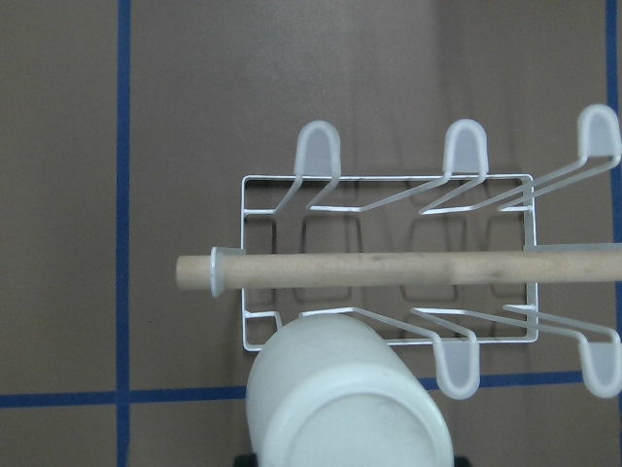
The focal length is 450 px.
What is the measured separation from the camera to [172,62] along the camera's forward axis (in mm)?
353

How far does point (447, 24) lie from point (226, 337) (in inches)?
12.06

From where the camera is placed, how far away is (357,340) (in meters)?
0.16

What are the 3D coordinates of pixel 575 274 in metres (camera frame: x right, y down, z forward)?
(0.108, 0.018, 0.184)

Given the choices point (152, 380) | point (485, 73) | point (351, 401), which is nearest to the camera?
point (351, 401)

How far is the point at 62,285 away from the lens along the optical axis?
34.2 cm

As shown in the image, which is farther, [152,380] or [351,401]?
[152,380]

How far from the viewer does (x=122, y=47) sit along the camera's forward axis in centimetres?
35.1

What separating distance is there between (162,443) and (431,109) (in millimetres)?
335

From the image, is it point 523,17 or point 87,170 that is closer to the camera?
point 87,170

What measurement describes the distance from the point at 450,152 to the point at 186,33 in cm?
25.2

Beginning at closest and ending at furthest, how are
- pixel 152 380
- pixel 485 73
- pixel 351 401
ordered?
pixel 351 401 < pixel 152 380 < pixel 485 73

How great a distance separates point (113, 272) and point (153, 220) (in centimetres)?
5.0

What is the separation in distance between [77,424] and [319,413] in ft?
0.93

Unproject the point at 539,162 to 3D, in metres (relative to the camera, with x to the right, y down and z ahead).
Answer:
(0.185, -0.056, 0.365)

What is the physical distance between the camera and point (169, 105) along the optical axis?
351 mm

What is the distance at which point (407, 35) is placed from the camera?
0.36 m

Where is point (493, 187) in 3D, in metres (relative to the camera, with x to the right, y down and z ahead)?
(0.146, -0.036, 0.362)

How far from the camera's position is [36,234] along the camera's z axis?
1.123 feet

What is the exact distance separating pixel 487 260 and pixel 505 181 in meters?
0.21

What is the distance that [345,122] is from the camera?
0.36 m

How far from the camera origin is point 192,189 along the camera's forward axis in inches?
13.77
